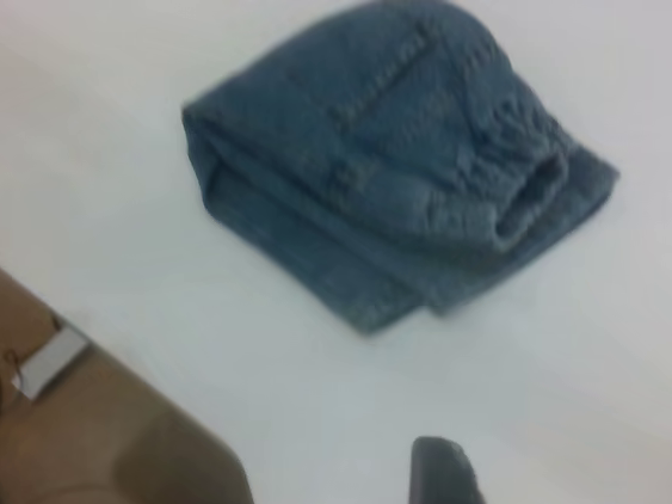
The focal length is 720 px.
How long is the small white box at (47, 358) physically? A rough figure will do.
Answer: 2 inches
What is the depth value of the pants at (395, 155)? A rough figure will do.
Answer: 22 inches
